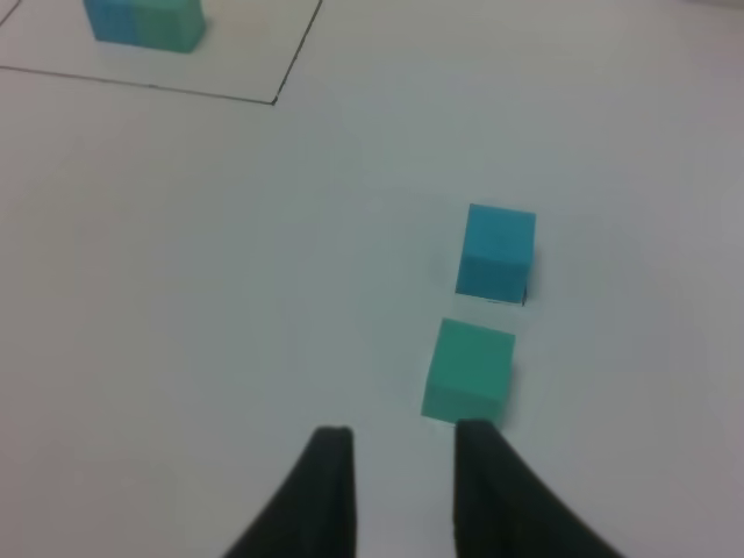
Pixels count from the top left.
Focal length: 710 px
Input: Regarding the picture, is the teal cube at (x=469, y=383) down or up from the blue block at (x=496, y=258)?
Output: Down
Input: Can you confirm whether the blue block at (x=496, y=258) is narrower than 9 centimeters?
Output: Yes
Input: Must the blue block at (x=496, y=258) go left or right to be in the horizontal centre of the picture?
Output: Left
